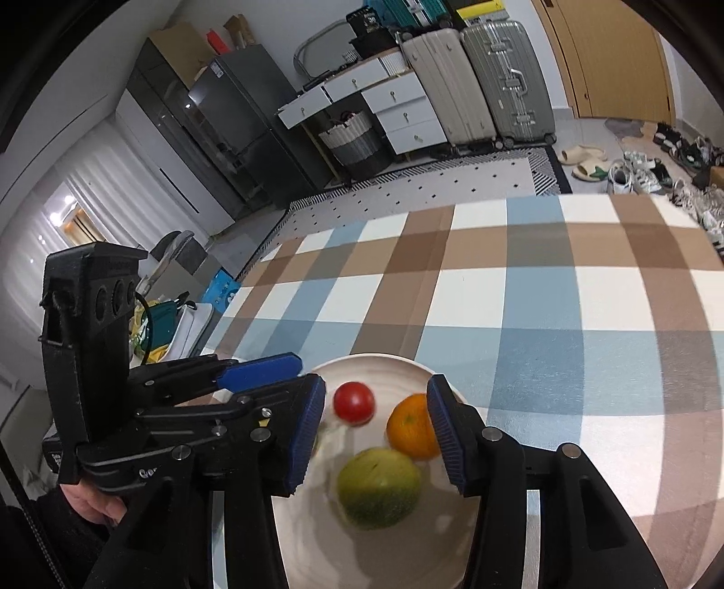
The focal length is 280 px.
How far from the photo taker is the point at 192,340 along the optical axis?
0.706m

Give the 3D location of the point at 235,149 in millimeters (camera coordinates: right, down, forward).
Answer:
(-1428, -1682, 2222)

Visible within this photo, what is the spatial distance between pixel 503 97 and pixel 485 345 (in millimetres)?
1910

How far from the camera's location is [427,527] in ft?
0.451

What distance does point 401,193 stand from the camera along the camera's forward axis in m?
1.635

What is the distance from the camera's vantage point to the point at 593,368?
15.0 centimetres

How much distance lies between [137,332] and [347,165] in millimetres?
1984

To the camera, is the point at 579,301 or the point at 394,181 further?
the point at 394,181

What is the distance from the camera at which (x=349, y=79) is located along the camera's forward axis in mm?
1430

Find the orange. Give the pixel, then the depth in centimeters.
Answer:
(412, 433), 15.3 centimeters

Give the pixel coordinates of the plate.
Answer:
(376, 562)

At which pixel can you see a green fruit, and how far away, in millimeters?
[378, 488], 128 millimeters

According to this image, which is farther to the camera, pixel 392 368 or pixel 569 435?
pixel 392 368

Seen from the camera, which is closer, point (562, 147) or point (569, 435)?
point (569, 435)

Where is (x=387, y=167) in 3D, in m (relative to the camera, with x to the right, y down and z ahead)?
(0.108, -1.222, 2.103)

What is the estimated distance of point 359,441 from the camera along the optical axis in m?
0.199

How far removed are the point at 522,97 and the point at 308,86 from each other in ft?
5.105

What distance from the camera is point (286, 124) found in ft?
6.153

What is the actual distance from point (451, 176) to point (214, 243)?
3.498 metres

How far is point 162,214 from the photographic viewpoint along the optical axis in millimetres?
2822

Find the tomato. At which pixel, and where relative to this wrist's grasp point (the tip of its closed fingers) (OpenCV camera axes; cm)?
[354,402], offset (-1.5, 2.7, 6.2)
